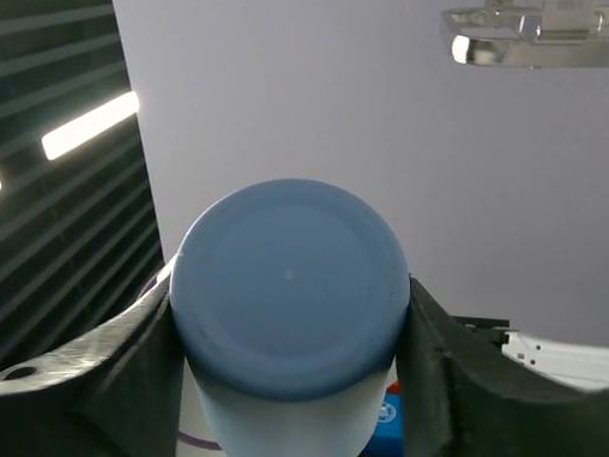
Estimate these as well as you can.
the surface at (10, 253) depth estimate:
2.46 m.
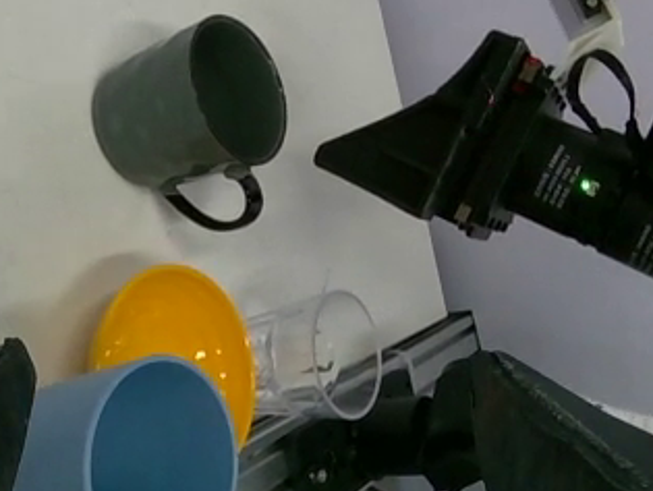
the surface at (627, 307) depth estimate:
0.83 m.
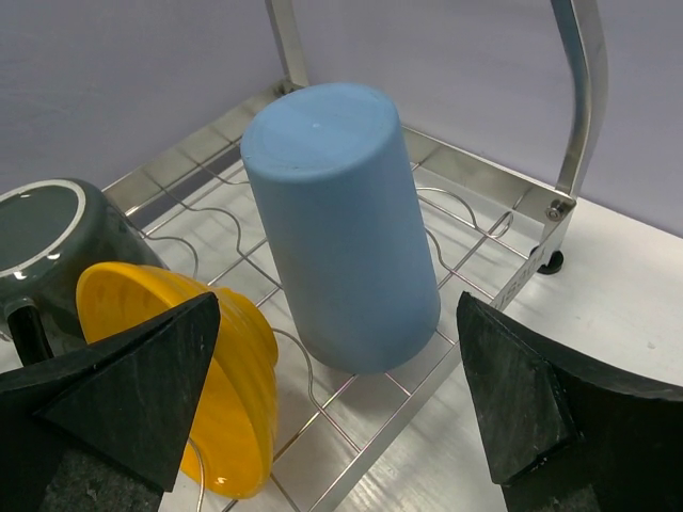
the surface at (67, 340) depth estimate:
0.21 m.
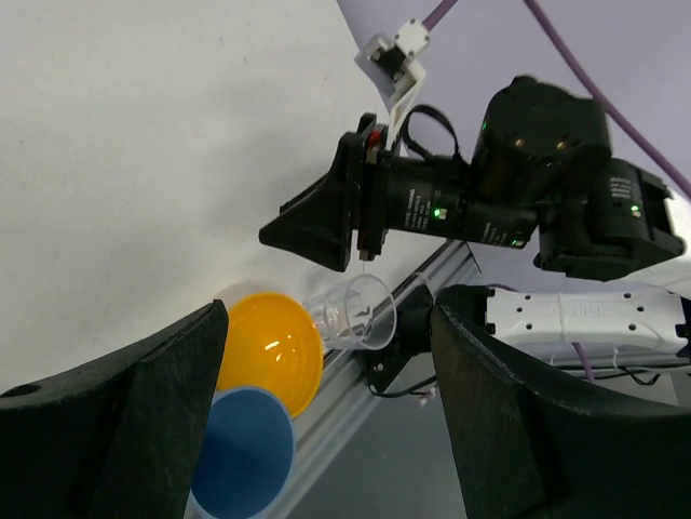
the surface at (218, 482) depth estimate:
0.32 m.
